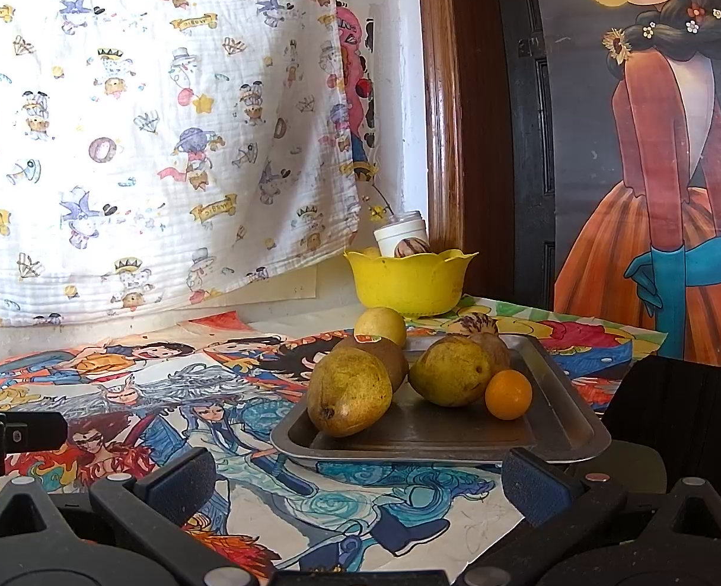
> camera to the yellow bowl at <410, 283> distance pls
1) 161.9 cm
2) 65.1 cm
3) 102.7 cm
2
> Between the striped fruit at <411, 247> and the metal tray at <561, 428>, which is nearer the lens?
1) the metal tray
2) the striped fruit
1
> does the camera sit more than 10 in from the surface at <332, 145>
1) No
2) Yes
2
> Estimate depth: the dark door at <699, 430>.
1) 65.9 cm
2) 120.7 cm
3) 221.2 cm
1
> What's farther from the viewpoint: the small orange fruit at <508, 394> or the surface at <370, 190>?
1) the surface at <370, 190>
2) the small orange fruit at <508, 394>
1
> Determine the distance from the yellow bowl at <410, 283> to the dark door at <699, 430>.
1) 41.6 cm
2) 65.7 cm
2
